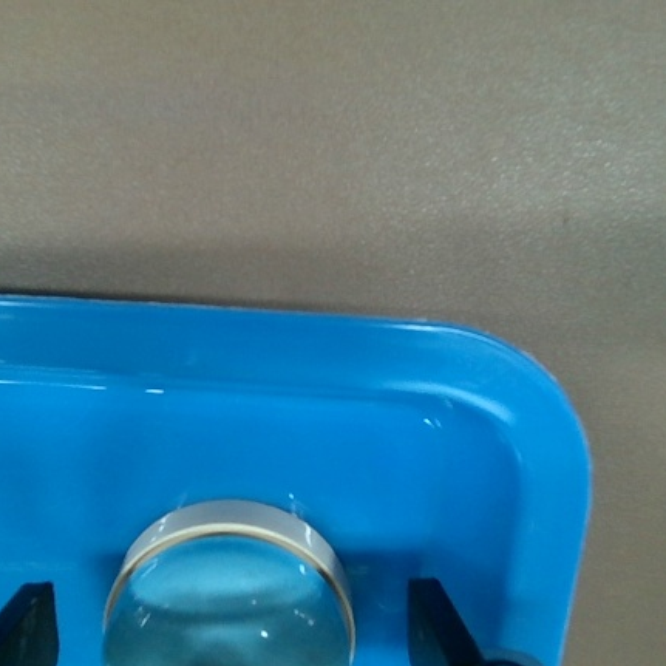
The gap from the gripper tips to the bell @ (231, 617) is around 4 centimeters.
